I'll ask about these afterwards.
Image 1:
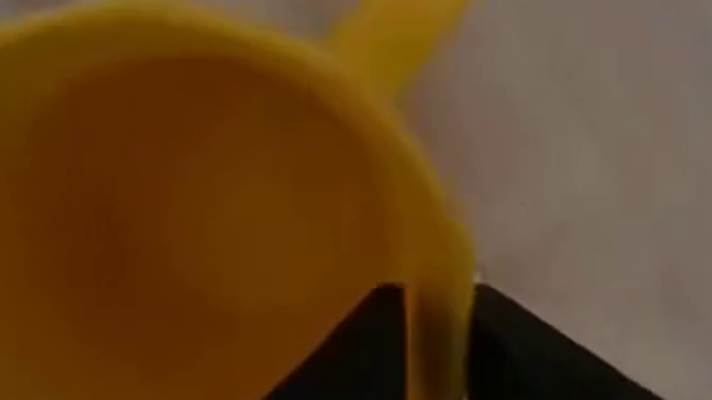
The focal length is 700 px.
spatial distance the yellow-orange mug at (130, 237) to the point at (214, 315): 0.025 metres
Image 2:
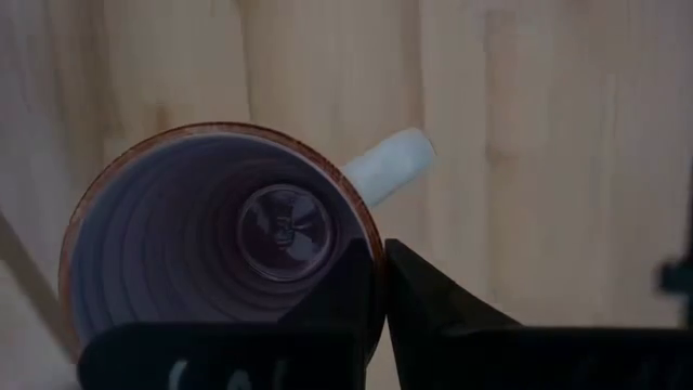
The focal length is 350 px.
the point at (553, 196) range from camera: 0.276 metres
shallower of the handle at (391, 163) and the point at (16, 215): The handle at (391, 163)
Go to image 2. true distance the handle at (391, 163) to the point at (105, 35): 0.284 metres
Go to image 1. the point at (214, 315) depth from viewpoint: 0.155 metres
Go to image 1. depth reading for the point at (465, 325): 0.097 metres
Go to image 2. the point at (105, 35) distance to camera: 0.281 metres
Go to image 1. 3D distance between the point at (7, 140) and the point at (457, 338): 0.080 metres
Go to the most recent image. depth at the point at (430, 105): 0.272 metres
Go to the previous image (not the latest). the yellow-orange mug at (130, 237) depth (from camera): 0.147 metres
